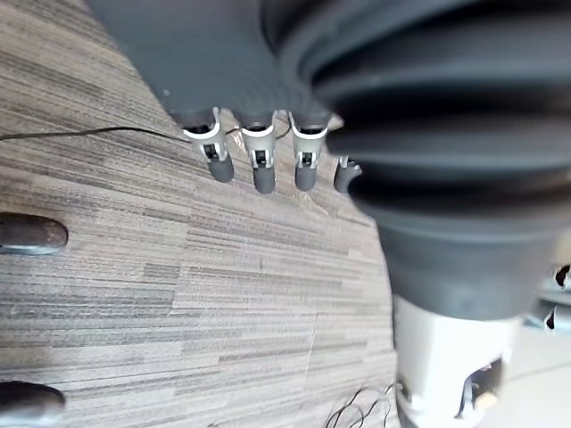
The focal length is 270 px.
further back: the surface at (147, 310) or the surface at (258, 394):
The surface at (258, 394)
further back: the surface at (467, 275) or the surface at (58, 135):
The surface at (58, 135)
further back: the surface at (93, 46) or the surface at (426, 259):
The surface at (93, 46)
depth at the surface at (218, 373):
69.7 centimetres
range the surface at (426, 259) to the surface at (467, 275):
1.4 centimetres
point-to-point distance the surface at (147, 310)–the surface at (218, 373):
25.4 centimetres
direct distance the surface at (258, 394)–the surface at (58, 135):
77.4 centimetres
